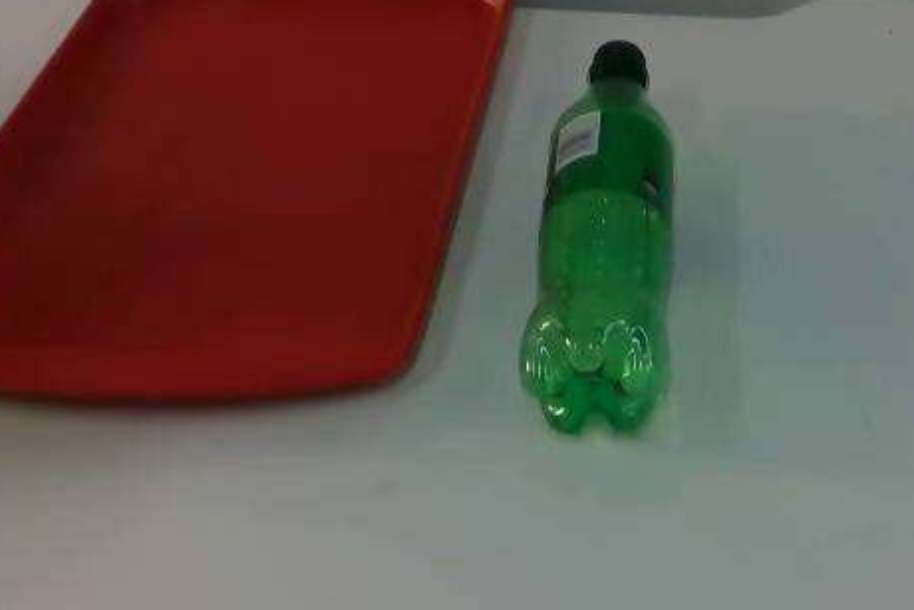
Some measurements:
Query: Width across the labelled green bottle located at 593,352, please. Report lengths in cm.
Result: 5.7 centimeters.
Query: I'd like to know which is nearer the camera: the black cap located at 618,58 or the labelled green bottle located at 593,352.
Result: The labelled green bottle.
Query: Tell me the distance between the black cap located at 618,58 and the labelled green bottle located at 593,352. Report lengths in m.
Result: 0.209 meters.
